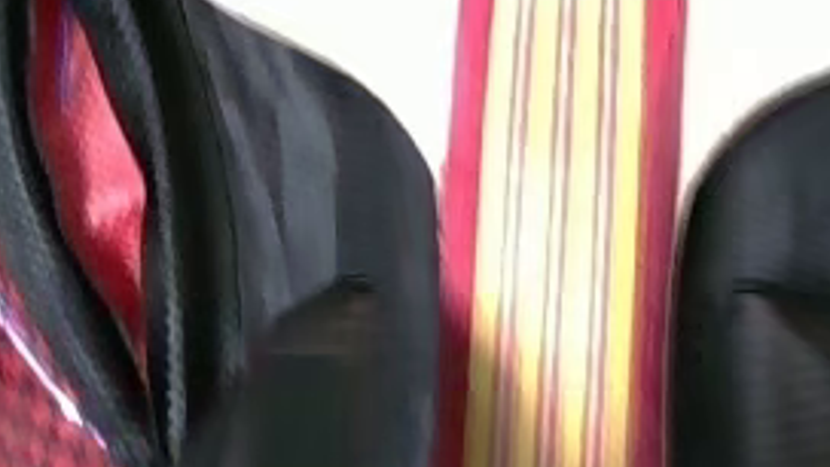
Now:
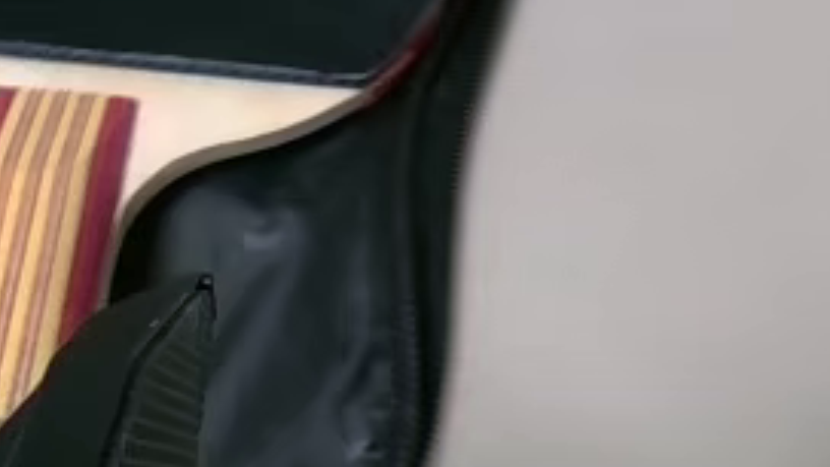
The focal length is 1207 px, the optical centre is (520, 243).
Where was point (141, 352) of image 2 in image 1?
on the gripper
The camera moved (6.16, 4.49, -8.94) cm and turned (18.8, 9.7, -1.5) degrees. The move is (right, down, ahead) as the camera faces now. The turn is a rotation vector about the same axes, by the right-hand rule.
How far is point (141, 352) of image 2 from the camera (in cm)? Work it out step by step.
Match in image 1: it moves with the camera, so can't triangulate
Depth ≈ 10.8 cm
